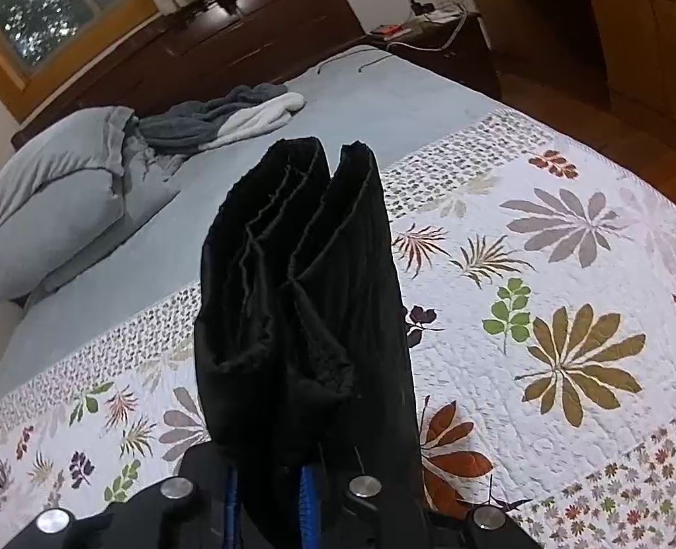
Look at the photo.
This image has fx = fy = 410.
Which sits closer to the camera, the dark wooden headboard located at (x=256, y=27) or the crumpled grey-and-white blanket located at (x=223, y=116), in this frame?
crumpled grey-and-white blanket
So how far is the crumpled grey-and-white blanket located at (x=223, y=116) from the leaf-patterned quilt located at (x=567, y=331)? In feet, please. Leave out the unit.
4.6
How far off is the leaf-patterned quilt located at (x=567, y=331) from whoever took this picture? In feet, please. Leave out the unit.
1.3
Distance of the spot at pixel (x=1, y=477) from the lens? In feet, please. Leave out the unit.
2.0
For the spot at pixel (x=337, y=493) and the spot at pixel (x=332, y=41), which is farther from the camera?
spot at pixel (x=332, y=41)
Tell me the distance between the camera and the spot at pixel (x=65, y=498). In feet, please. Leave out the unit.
1.7
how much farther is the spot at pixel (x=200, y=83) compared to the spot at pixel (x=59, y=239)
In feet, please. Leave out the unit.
2.0
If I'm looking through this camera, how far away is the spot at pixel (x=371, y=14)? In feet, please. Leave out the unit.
5.8
